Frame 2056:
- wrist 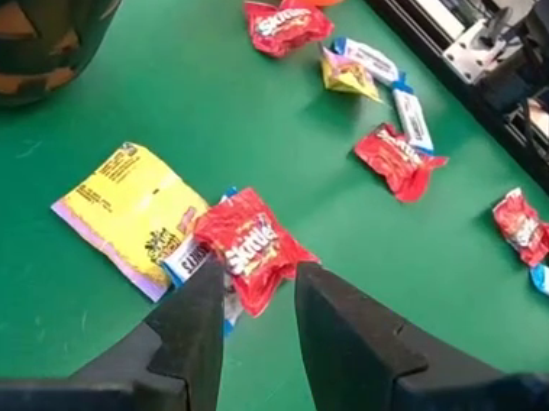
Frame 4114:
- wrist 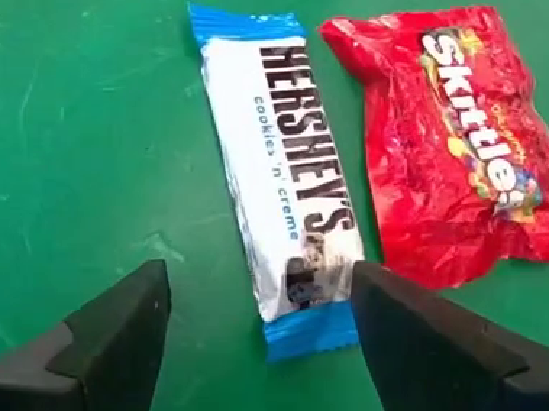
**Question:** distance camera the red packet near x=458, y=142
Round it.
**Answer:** about 12cm

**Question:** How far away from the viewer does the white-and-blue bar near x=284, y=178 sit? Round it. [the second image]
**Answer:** about 11cm

